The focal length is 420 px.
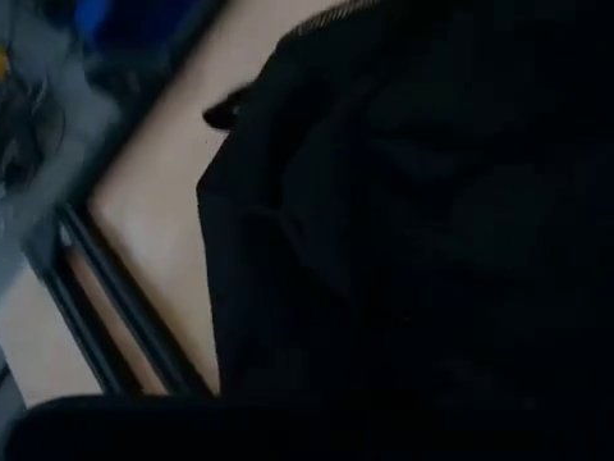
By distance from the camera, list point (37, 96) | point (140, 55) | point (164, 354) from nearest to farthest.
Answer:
point (164, 354), point (140, 55), point (37, 96)

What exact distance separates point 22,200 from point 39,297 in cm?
204.4

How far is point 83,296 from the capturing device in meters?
0.41

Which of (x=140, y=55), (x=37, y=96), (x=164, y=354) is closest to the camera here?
(x=164, y=354)

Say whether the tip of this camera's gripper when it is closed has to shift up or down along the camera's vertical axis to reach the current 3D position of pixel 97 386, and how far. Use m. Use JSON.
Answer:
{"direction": "down", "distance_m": 0.126}

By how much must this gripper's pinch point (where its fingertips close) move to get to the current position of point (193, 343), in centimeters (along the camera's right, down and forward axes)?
(-10.8, 7.7, 24.5)

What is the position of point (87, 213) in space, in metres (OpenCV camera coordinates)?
(-0.233, -0.018, 0.441)

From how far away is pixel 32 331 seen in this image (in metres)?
0.44

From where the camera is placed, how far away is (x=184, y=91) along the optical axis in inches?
16.28

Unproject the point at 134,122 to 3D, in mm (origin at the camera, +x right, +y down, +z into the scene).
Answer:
(-179, -112, 433)

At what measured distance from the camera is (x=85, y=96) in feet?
6.71

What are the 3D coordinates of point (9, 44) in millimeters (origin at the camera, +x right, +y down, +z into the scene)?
(-1599, -1000, 2235)

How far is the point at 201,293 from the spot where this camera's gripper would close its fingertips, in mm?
274

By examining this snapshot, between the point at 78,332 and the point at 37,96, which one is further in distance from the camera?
the point at 37,96

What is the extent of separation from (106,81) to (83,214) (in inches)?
5.50

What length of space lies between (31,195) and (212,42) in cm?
211.6

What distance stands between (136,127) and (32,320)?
0.775 ft

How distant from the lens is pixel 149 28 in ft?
4.06

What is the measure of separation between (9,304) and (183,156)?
0.28m

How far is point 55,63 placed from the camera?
7.132ft

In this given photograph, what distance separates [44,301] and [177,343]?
7.32 inches

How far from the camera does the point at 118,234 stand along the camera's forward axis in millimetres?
417

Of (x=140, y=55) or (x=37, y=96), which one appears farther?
(x=37, y=96)

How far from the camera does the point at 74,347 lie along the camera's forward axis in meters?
0.41

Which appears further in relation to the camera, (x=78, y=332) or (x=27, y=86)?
(x=27, y=86)

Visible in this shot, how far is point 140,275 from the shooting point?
39.4 centimetres
